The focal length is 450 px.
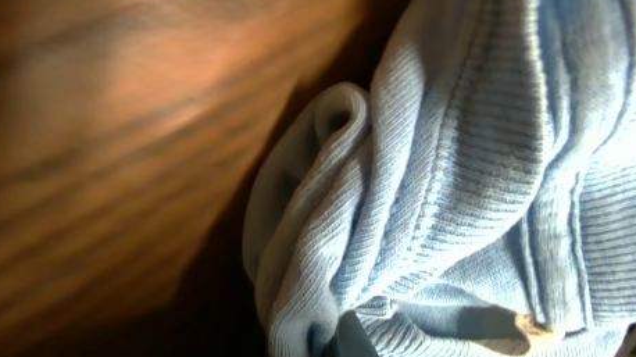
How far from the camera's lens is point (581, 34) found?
0.263 feet

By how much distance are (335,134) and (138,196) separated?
0.033 meters

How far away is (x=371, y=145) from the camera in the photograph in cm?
7.6

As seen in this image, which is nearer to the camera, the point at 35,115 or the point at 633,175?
the point at 35,115

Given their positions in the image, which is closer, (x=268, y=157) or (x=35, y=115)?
(x=35, y=115)

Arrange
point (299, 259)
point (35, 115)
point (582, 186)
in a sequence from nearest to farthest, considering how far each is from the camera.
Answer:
point (35, 115), point (299, 259), point (582, 186)

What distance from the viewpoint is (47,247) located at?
0.063 meters

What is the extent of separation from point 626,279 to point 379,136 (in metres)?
0.067

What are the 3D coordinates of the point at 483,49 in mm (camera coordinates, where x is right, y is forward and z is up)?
(27, 75, 21)

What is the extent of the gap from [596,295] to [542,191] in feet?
0.096

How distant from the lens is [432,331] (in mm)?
100

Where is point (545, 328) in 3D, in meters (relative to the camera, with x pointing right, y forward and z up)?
(0.051, 0.105, -0.033)

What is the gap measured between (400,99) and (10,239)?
2.42 inches

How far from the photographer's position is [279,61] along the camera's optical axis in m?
0.073

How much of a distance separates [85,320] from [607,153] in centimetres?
10.2

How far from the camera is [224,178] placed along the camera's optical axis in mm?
77

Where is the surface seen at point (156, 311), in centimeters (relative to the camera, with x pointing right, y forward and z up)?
(-2.9, 8.2, -2.4)

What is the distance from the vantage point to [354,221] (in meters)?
0.078

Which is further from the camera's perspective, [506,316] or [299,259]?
[506,316]

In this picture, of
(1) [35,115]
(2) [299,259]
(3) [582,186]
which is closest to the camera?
(1) [35,115]

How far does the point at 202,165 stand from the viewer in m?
0.073

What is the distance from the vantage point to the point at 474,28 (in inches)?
2.94
